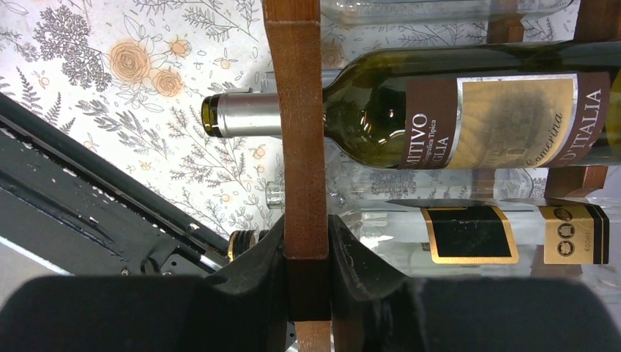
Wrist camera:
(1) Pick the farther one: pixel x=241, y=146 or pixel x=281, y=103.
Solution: Pixel x=241, y=146.
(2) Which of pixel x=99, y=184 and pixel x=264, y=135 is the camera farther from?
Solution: Pixel x=99, y=184.
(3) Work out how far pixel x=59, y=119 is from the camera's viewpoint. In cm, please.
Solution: Approx. 33.8 centimeters.
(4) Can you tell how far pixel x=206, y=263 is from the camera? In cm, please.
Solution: Approx. 39.6 centimeters.
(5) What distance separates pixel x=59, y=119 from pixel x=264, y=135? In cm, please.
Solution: Approx. 28.0 centimeters.
